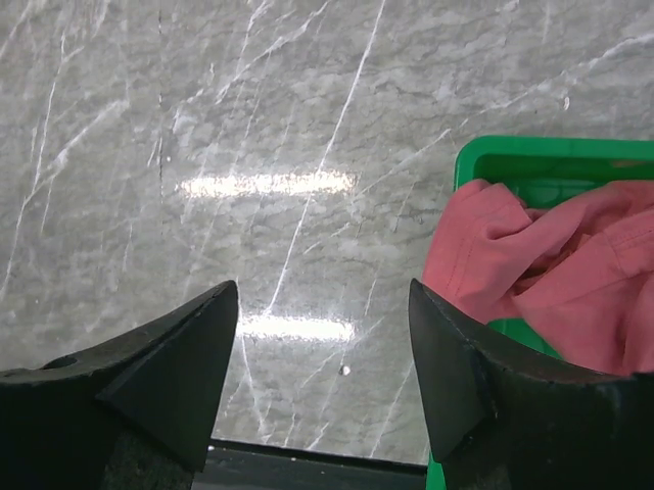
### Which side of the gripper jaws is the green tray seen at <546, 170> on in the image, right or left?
right

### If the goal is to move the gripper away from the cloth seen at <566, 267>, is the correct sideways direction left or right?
left

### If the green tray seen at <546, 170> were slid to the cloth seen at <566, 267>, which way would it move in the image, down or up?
down

